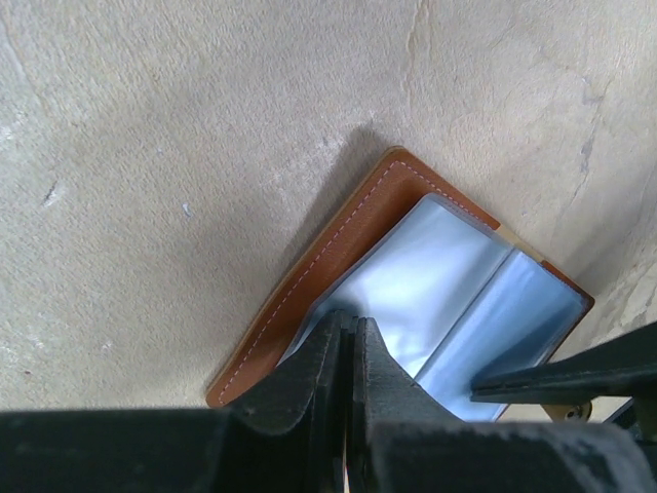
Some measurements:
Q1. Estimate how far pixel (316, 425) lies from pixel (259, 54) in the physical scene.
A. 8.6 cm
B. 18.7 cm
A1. A

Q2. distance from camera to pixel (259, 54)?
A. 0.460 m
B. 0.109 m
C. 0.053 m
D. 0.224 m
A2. B

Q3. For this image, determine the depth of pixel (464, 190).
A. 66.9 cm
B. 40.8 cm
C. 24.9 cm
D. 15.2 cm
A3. D

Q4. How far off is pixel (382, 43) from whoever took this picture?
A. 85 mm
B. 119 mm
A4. B

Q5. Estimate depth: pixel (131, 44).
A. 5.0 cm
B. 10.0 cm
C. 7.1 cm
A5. B

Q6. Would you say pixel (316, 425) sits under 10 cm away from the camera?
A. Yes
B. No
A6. A

